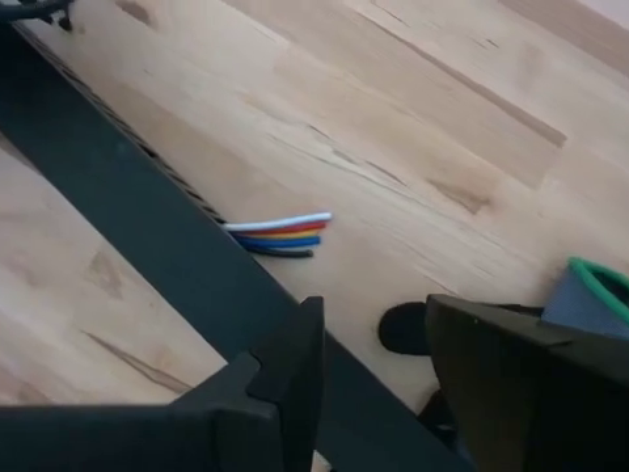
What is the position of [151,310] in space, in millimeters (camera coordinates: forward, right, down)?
(292, -110, 50)

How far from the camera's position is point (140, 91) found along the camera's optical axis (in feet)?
1.004

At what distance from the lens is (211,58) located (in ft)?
0.997

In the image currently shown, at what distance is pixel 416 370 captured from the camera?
0.274 m

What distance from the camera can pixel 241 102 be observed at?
29.9cm

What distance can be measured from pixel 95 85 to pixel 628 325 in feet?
1.230

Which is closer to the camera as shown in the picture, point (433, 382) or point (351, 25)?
point (433, 382)

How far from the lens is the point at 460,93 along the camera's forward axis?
0.943ft

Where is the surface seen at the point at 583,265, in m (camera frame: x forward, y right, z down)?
(0.252, 0.165, 0.018)

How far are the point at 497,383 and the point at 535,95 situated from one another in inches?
10.66

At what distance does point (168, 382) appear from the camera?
0.941 ft

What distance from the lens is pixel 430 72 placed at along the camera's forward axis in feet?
0.953

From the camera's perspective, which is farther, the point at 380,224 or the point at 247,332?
the point at 380,224

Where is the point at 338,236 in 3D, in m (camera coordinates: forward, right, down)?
(0.286, 0.017, 0.000)

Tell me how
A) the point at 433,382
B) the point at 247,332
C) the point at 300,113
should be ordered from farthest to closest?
the point at 300,113, the point at 433,382, the point at 247,332

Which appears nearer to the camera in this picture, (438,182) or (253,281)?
(253,281)

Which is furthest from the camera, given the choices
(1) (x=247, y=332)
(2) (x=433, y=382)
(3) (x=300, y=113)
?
(3) (x=300, y=113)

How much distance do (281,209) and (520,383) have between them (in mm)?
236

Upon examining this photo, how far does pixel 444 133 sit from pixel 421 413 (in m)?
0.185

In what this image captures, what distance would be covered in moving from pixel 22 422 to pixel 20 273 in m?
0.322

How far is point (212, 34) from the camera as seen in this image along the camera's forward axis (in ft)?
1.002

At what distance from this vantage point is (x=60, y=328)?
0.296m
